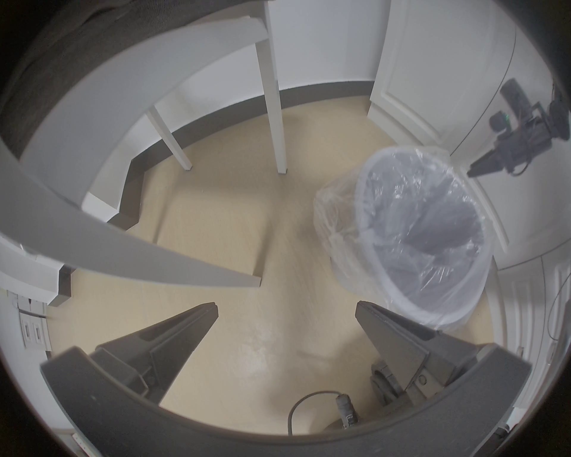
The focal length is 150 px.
> Depth difference? the surface at (x=285, y=133) vs. the surface at (x=309, y=181). Give it in centimeters. A rough figure will do. Number only.
9
> Which is more close to camera, the surface at (x=219, y=203) or the surface at (x=278, y=341)?
surface at (x=278, y=341)
> how far away is the surface at (x=291, y=234) from the camera in this shot
Give it in centimeters. A rough figure will do. Number only.
39
> Say the depth of the surface at (x=351, y=123). Give it in centimeters. A rough figure will do. Number only.
55
> Estimate the distance from the camera to the surface at (x=315, y=349). Give it in centimeters. A rough figure will do. Number only.
29
> Estimate how far the surface at (x=278, y=341) lies from the surface at (x=315, y=349) in the physical scene. Give it in centimeters. A rough figure will do. Number only.
9
